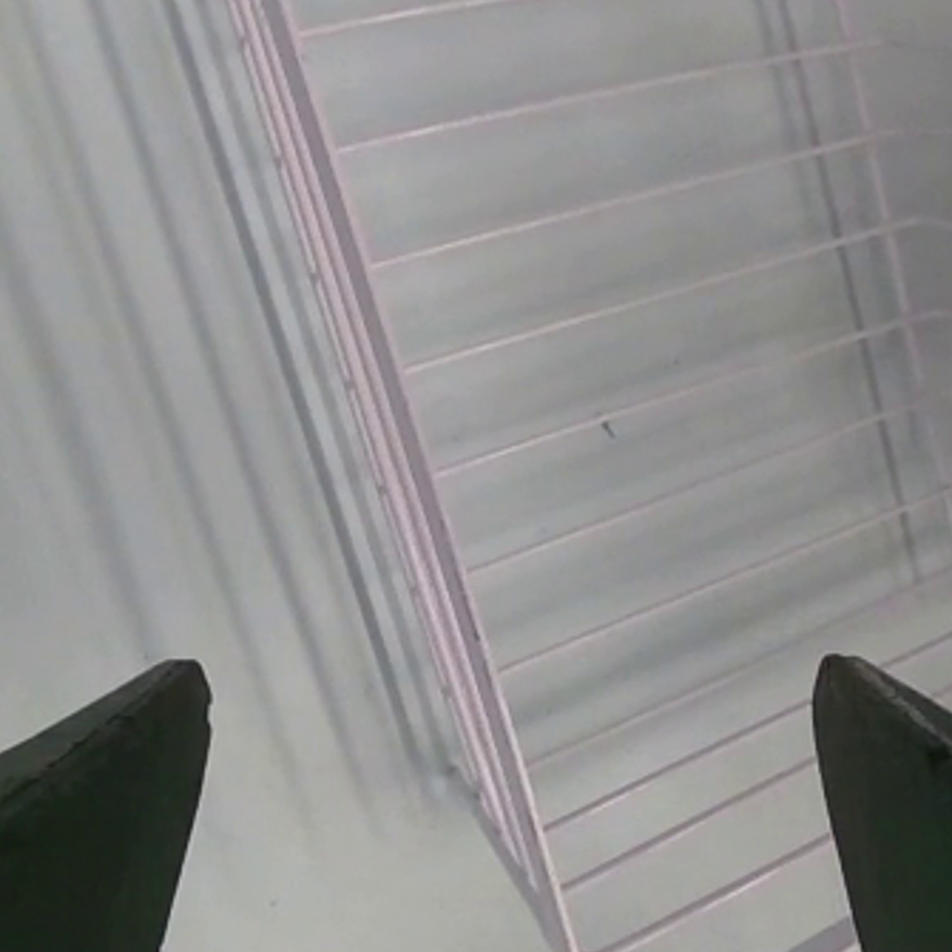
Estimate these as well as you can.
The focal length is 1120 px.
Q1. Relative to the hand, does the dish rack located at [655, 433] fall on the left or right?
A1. right

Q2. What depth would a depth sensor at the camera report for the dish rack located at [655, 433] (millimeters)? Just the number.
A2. 358

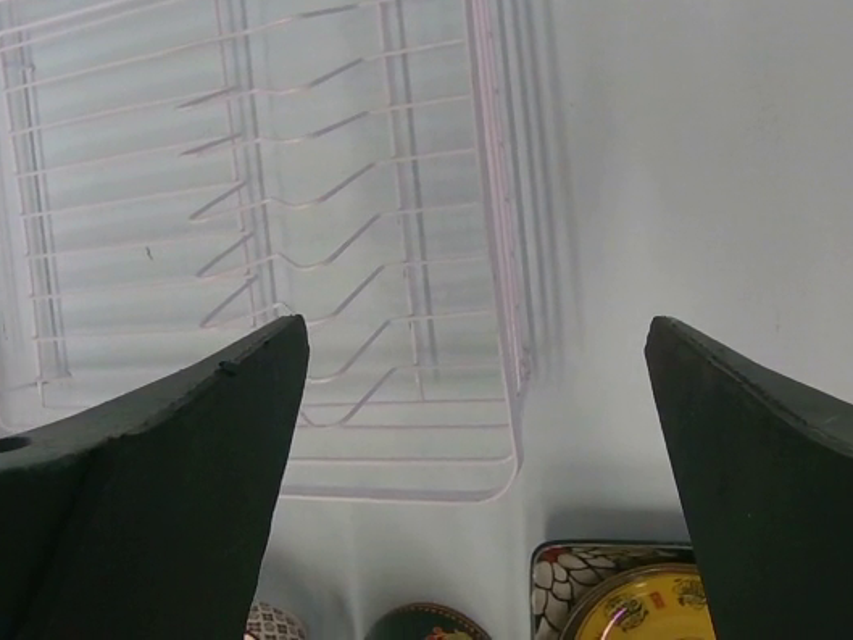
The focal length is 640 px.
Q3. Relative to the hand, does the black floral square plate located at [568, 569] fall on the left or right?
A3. right

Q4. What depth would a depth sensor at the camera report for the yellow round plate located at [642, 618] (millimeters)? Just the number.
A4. 339

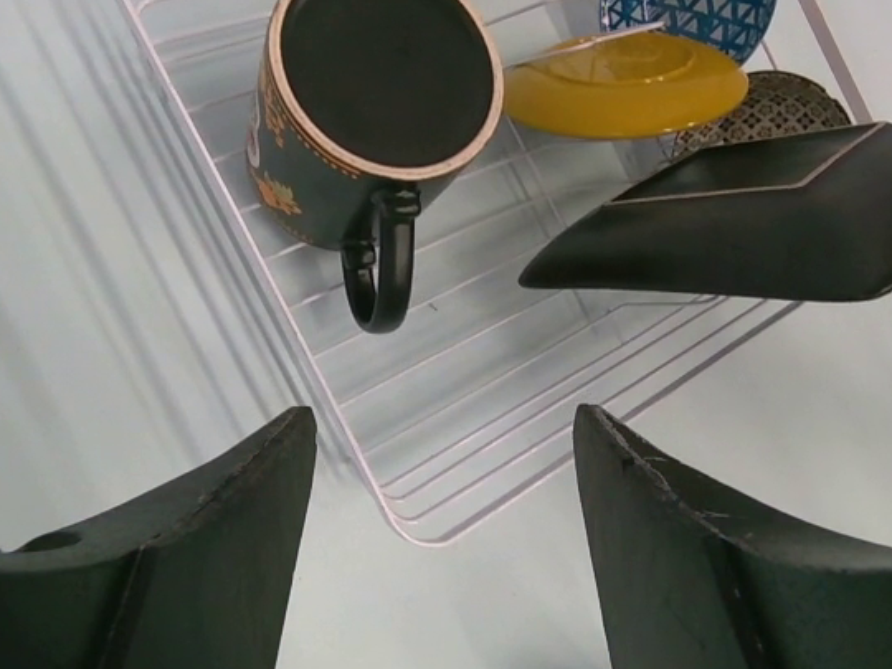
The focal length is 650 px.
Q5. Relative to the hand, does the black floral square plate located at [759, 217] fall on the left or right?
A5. right

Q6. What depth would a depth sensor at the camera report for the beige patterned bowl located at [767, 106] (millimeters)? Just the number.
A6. 404

